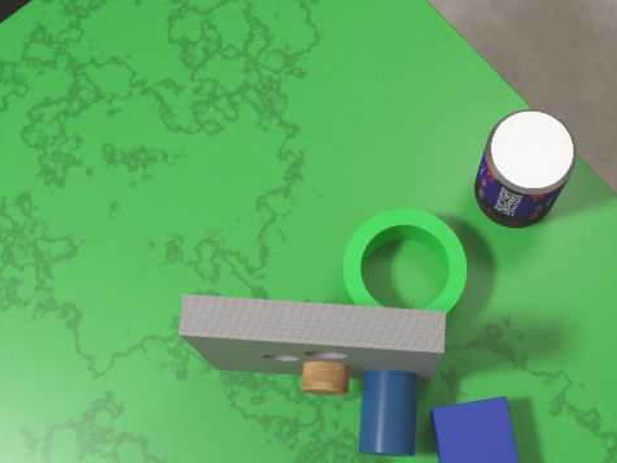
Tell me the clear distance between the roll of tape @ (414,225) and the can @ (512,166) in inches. Around 1.7 in.
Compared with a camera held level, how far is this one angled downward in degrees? Around 74 degrees.
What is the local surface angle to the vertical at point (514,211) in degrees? Around 0 degrees.
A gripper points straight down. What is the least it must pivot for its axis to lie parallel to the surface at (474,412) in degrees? Around 90 degrees.
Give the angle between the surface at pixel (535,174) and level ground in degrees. Around 0 degrees.
